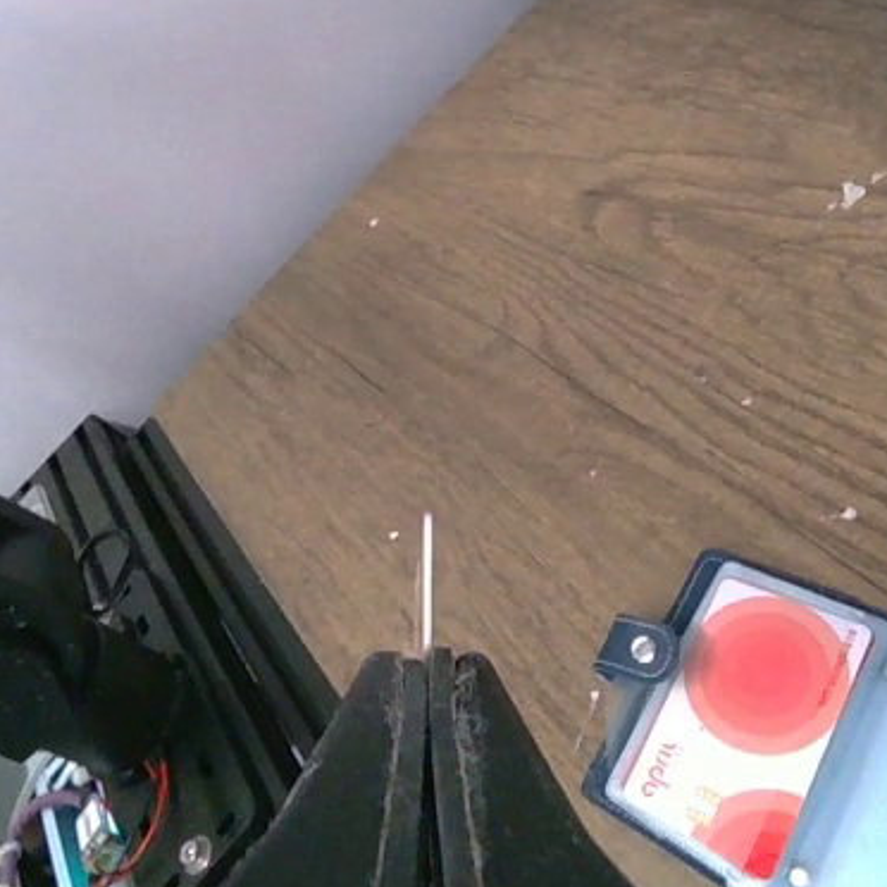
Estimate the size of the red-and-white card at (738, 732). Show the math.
Physical size ≈ 8.8 cm
Edge pixels: (684, 843), (803, 604)
Size in the image = √((803 - 684)² + (843 - 604)²) = 267 px
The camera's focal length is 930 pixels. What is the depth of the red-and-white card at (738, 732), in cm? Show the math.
Depth = focal length · physical size / size in the image = 930 · 8.8 / 267 = 30.7 cm
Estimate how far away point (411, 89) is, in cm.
75.5
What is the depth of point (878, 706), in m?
0.287
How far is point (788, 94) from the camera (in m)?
0.485
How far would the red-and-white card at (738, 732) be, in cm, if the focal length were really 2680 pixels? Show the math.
Depth = focal length · physical size / size in the image = 2680 · 8.8 / 267 = 88.3 cm
